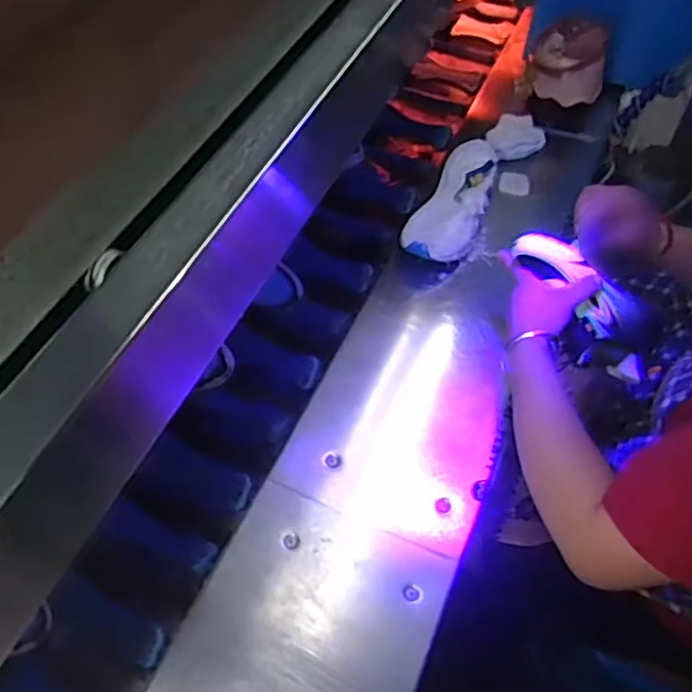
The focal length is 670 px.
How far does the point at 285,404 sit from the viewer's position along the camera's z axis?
938 mm

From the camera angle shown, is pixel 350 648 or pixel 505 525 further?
pixel 505 525

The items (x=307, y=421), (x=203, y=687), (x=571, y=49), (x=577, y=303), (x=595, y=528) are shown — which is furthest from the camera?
(x=571, y=49)

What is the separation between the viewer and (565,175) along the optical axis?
1188 mm

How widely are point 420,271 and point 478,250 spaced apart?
9.5 cm

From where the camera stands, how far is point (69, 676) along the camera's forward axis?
28.40 inches

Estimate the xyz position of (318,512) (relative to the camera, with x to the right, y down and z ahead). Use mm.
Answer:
(-31, 189, 761)

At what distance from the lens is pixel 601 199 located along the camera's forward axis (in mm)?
798

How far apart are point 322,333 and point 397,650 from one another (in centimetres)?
45.2

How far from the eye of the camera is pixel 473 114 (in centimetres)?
123.3

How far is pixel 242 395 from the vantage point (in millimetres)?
936

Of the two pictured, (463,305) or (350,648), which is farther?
(463,305)

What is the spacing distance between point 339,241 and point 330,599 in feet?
2.044

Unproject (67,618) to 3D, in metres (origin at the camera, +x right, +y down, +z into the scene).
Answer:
(-0.307, 0.300, 0.737)

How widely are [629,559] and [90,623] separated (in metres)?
0.565

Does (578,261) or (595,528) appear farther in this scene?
(578,261)

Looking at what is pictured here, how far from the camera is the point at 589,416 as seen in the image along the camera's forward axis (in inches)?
38.56

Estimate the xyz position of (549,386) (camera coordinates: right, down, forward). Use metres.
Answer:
(0.202, 0.040, 0.666)

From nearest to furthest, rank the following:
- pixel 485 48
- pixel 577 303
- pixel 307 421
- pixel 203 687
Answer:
pixel 203 687 → pixel 577 303 → pixel 307 421 → pixel 485 48

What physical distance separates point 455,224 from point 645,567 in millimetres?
578

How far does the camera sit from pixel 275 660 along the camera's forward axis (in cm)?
66.8

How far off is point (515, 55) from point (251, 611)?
113.3 centimetres

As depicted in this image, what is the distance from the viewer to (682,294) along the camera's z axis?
104.6 cm
